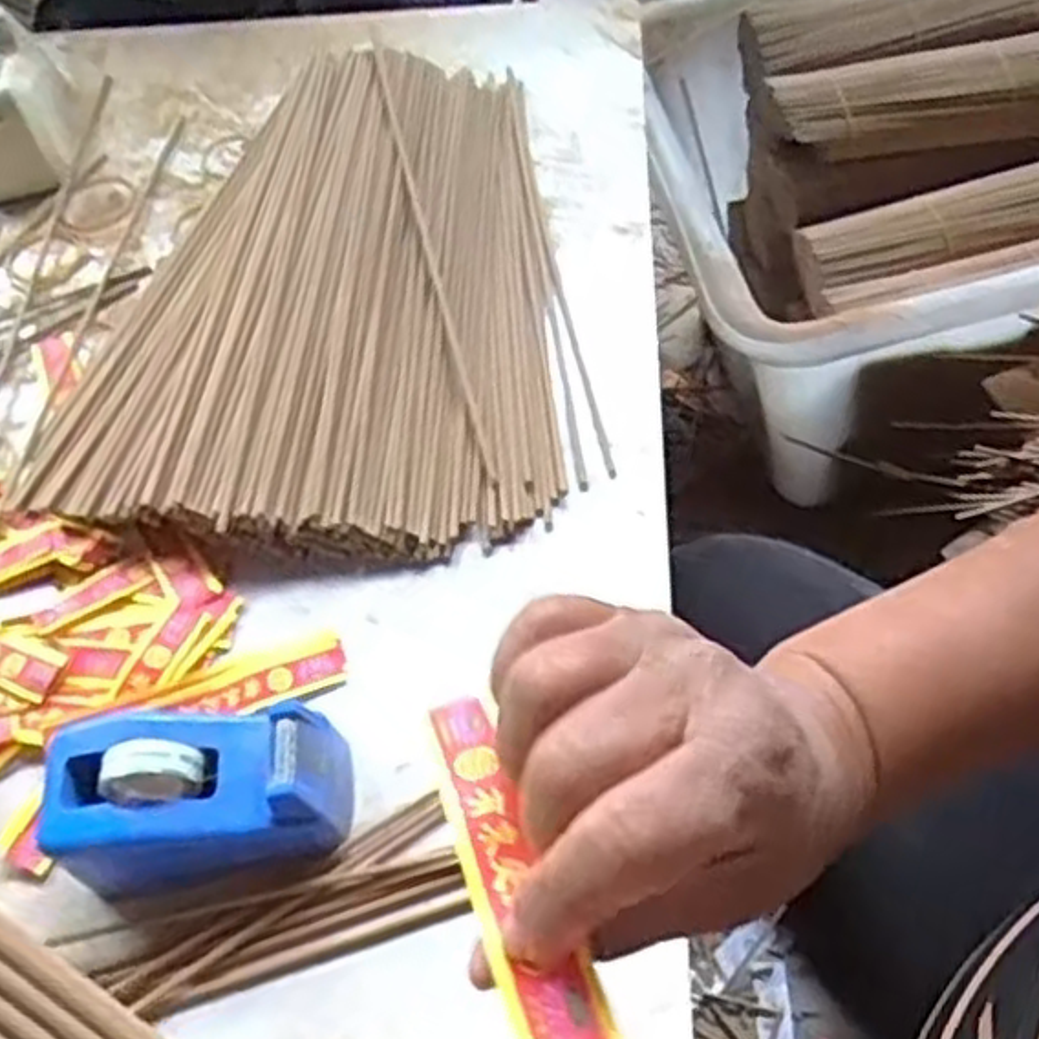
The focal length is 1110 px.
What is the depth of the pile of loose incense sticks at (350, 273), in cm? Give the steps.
Edges: (24, 471), (615, 471)
Actual size ≈ 31.0 cm
Size in the image = 615 − 24 = 591 px
Distance = focal length × actual size / size in the image = 1110 × 31.0 / 591 = 58.2 cm
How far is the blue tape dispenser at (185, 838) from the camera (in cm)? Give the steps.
Edges: (35, 828), (355, 783)
Actual size ≈ 12.4 cm
Size in the image = √((355 − 35)² + (828 − 783)²) = 323 px
Distance = focal length × actual size / size in the image = 1110 × 12.4 / 323 = 42.6 cm
